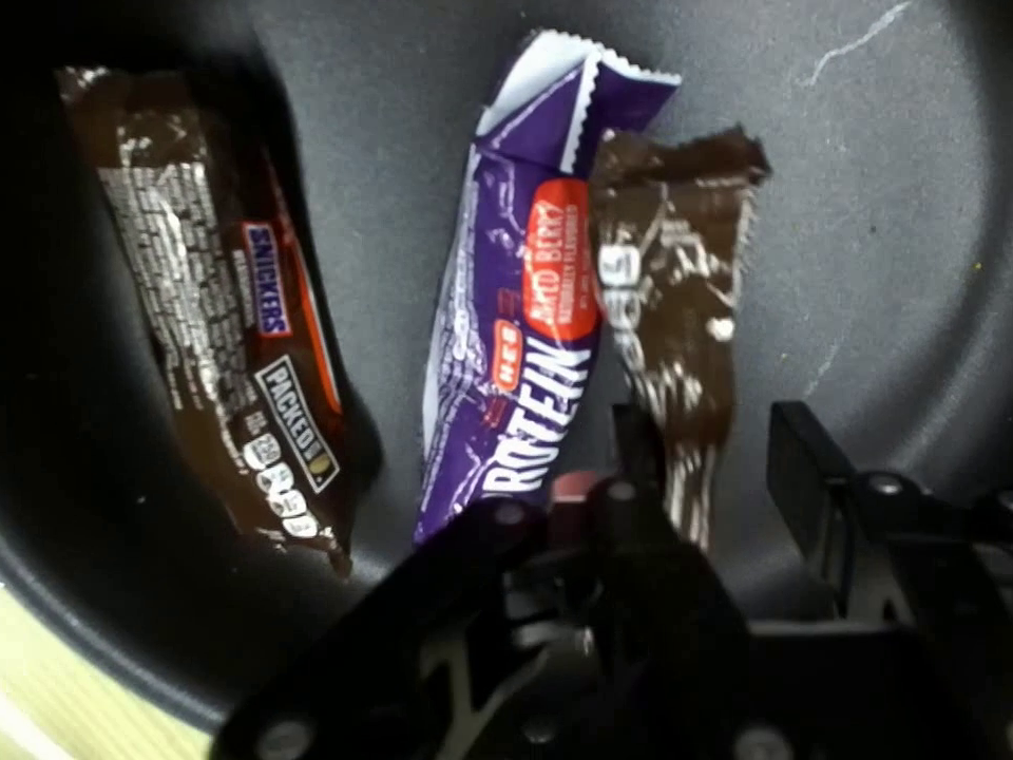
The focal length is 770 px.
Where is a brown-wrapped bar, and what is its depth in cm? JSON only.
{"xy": [180, 162], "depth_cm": 16.0}
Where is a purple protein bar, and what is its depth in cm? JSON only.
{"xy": [518, 312], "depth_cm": 17.6}
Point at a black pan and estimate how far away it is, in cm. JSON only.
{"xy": [992, 309], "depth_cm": 21.6}
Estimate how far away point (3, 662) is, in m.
0.276
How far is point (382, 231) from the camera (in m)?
0.197
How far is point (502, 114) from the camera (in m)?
0.162
